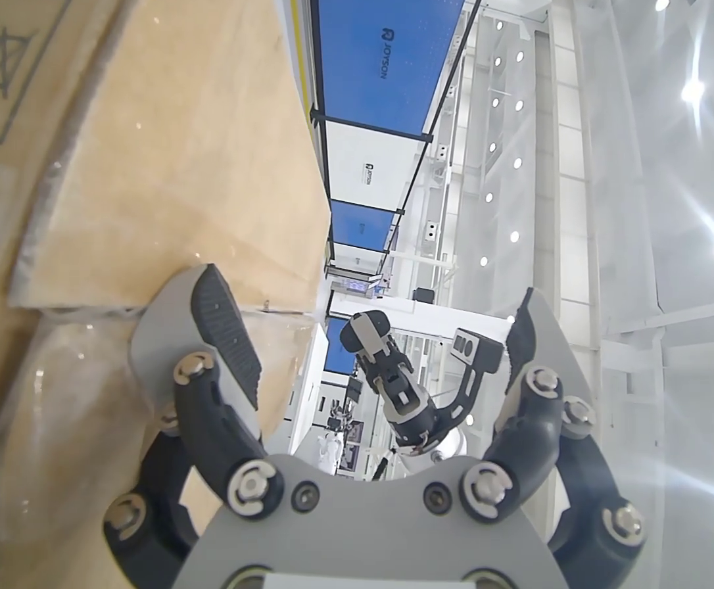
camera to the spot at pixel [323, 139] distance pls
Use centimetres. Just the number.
313.2
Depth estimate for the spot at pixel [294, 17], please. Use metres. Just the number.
1.899
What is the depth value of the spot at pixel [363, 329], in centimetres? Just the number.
34.7
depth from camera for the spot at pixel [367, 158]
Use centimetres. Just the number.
329.7
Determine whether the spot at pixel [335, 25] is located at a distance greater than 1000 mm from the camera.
Yes.
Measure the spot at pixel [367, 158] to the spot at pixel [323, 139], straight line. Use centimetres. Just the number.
49.9
